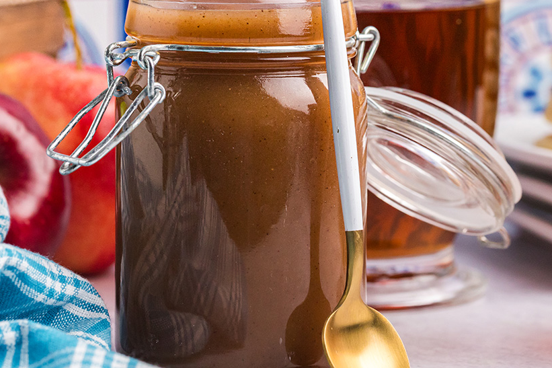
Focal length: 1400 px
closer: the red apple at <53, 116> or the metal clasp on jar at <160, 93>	The metal clasp on jar
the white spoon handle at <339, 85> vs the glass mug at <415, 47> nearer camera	The white spoon handle
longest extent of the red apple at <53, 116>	0.087 m
